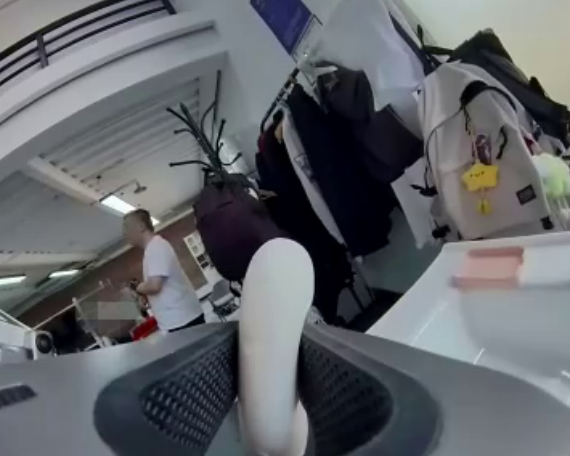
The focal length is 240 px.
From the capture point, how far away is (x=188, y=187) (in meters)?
4.475

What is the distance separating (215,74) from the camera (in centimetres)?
199.8

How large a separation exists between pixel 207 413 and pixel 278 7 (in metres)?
1.490

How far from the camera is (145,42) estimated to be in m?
1.374

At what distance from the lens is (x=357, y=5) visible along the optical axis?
564 millimetres

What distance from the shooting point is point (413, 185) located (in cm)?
65.5

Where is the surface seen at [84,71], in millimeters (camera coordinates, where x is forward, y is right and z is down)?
(1238, -1475, -1132)

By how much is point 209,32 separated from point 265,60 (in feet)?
2.647

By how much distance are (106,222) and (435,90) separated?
5267 millimetres

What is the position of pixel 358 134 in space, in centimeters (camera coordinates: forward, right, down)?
(90.5, 29.8, -37.2)

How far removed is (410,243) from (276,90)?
1.221 m

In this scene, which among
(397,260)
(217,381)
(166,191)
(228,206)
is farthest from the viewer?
(166,191)

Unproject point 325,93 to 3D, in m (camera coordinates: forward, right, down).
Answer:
(0.908, 0.170, -0.551)

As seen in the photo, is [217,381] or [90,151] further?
[90,151]

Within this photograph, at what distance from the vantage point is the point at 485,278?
1.117ft

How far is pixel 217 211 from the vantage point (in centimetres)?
93.9

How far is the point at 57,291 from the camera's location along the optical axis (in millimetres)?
4144

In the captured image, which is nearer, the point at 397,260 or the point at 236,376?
the point at 236,376

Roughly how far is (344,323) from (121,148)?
3009 mm

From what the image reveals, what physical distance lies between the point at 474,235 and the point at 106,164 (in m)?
3.537

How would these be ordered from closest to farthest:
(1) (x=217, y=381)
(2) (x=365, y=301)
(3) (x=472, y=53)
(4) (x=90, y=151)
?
(1) (x=217, y=381) < (3) (x=472, y=53) < (2) (x=365, y=301) < (4) (x=90, y=151)

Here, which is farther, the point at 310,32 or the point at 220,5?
the point at 220,5

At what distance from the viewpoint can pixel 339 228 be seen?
87.7 cm
